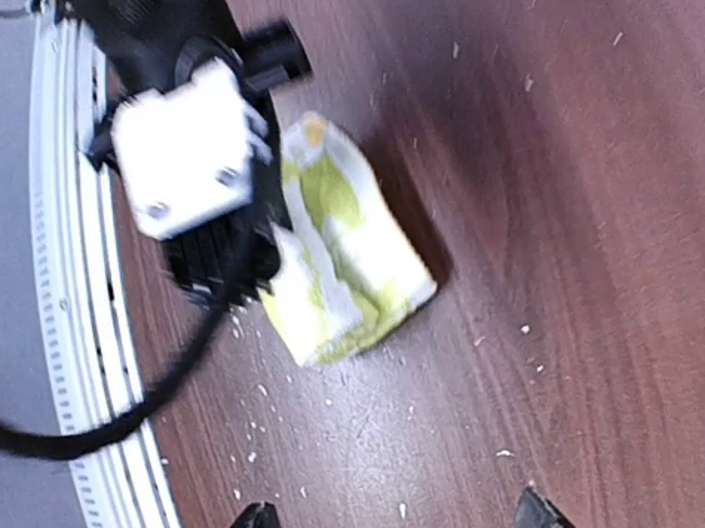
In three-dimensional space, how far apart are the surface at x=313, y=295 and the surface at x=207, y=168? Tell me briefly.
Approximately 114 mm.
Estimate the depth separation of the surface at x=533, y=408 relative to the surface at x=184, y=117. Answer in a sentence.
The surface at x=533, y=408 sits 66 mm further back.
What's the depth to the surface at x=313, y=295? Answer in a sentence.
I'd estimate 253 mm.
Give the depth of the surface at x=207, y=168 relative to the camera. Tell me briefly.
151 mm from the camera.
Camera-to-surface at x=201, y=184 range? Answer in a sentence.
I'd estimate 148 mm.
